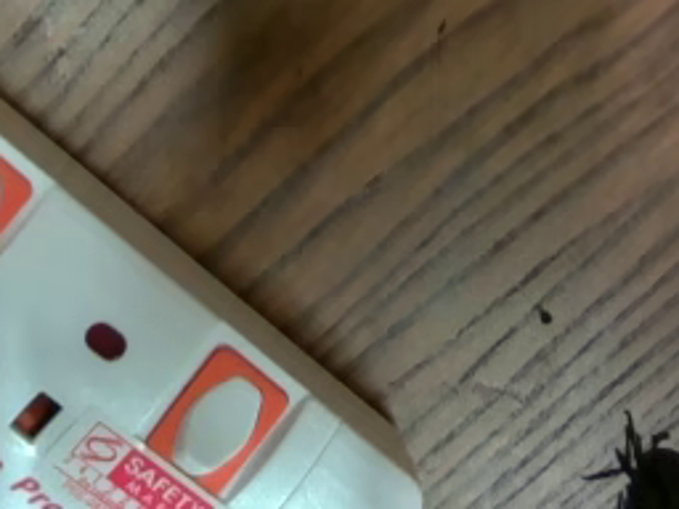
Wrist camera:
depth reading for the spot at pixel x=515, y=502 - 7.3 inches
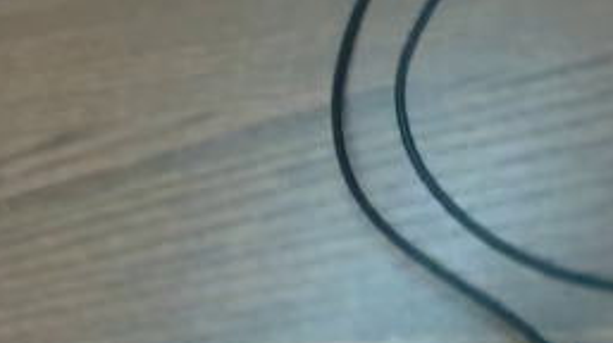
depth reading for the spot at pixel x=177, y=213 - 14.9 inches
